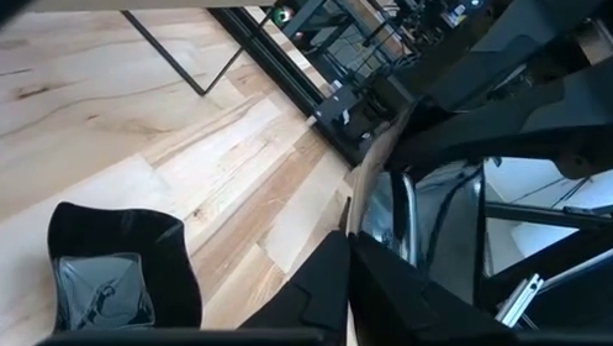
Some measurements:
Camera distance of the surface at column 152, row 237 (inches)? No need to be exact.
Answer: Depth: 11 inches.
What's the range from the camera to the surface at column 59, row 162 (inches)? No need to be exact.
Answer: 12 inches or so.
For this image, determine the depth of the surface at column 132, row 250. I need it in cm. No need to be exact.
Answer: The depth is 28 centimeters.
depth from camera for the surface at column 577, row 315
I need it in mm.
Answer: That's 2442 millimeters.
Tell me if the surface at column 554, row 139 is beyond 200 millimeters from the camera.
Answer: no
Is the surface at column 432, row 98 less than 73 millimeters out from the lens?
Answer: no
